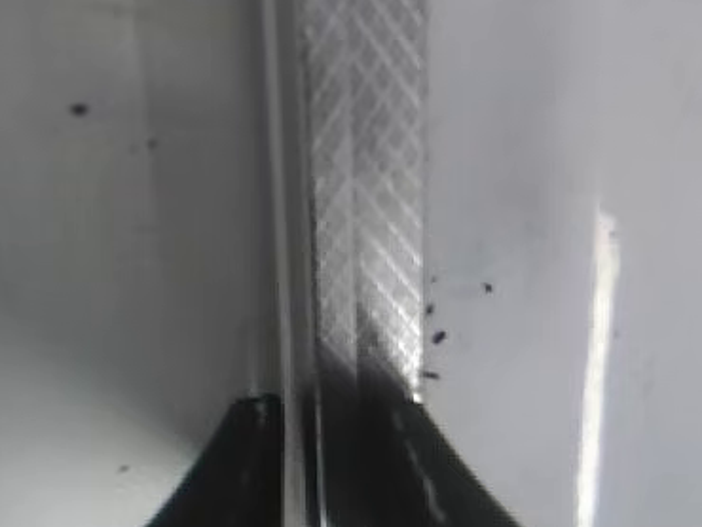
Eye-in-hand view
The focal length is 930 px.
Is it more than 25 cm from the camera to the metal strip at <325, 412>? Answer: Nope
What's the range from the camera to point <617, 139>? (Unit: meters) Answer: Approximately 0.125 m
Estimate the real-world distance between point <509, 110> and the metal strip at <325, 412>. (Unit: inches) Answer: Approximately 1.7 in
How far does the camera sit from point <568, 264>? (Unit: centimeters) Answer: Approximately 12.8 cm
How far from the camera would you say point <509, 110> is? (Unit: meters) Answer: Approximately 0.115 m
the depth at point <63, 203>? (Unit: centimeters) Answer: Approximately 10.4 cm
